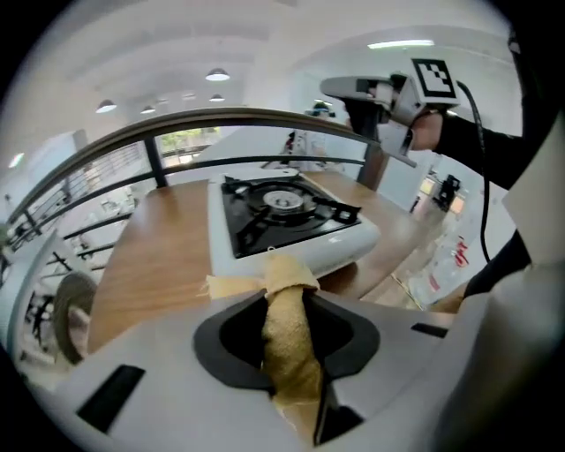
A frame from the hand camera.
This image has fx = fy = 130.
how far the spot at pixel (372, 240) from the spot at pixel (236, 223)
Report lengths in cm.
21.1

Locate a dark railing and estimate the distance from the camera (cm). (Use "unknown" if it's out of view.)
(265, 115), 49.8 cm

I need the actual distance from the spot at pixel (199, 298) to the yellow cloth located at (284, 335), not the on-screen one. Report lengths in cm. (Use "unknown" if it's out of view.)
16.0

